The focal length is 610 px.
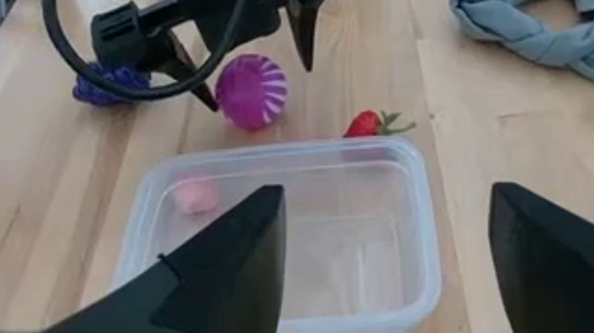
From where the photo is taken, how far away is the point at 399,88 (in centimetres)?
46.6

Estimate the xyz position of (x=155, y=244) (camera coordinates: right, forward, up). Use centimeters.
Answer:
(-8.4, 37.1, -4.6)

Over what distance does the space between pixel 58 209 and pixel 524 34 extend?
370 mm

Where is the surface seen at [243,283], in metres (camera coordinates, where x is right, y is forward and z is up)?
(-0.006, 0.076, -0.014)

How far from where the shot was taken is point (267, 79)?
0.439m

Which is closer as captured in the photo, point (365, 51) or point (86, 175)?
point (86, 175)

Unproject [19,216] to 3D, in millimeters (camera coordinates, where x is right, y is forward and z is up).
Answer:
(-199, 449, -35)

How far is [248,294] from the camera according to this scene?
0.079 m

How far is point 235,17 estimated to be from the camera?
0.331 m

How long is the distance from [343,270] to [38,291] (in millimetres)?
197

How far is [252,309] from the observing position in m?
0.081

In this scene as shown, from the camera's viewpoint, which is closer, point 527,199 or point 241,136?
point 527,199

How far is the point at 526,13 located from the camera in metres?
0.496

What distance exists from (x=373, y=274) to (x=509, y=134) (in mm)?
143

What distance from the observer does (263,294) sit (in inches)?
3.46

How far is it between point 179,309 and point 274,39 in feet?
1.595

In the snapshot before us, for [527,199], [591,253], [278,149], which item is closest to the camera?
[591,253]

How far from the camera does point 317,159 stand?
37.4cm

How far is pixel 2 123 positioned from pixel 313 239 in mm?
303

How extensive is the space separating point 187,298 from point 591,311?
0.154 ft

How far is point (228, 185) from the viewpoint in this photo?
39.3 centimetres

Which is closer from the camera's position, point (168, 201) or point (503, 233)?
point (503, 233)

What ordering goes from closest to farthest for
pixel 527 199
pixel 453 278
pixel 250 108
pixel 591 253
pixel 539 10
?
1. pixel 591 253
2. pixel 527 199
3. pixel 453 278
4. pixel 250 108
5. pixel 539 10
